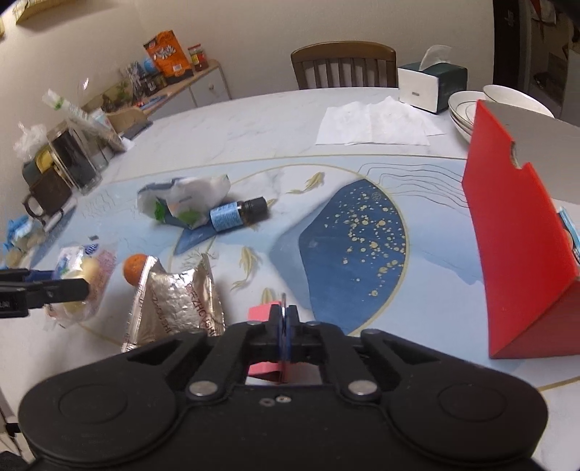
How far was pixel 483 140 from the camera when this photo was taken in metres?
0.184

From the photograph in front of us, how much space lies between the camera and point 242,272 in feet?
0.830

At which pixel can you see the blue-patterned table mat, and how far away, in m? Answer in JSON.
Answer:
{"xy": [355, 232], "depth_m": 0.254}

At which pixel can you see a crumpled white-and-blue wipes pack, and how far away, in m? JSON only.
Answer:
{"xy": [181, 203], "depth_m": 0.273}

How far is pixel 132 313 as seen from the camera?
0.223 meters

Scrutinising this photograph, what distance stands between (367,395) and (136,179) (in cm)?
52.7

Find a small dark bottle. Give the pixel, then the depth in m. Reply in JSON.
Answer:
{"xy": [237, 214], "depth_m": 0.278}

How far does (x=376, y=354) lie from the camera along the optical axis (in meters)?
0.077

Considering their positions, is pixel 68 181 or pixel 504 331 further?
pixel 68 181

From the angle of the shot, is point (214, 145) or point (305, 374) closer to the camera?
point (305, 374)

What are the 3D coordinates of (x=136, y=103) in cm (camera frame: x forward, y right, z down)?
(91.1, -62.9, -61.9)

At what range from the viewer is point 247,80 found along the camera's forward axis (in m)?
1.132

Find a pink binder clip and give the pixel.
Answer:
(261, 315)

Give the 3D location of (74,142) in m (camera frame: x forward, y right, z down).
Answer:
(0.426, -0.459, -0.231)

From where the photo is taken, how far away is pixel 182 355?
71 mm

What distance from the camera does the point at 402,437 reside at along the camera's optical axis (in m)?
0.040

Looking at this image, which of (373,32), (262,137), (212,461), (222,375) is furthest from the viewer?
(373,32)

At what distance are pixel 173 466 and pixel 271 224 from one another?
26.1 cm

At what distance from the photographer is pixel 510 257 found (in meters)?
0.140

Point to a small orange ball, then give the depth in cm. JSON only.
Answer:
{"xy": [136, 270], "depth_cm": 25.0}

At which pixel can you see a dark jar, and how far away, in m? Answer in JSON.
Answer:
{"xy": [78, 159], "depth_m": 0.449}

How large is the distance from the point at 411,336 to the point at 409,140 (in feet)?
0.936

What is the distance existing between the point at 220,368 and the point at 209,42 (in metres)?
1.409
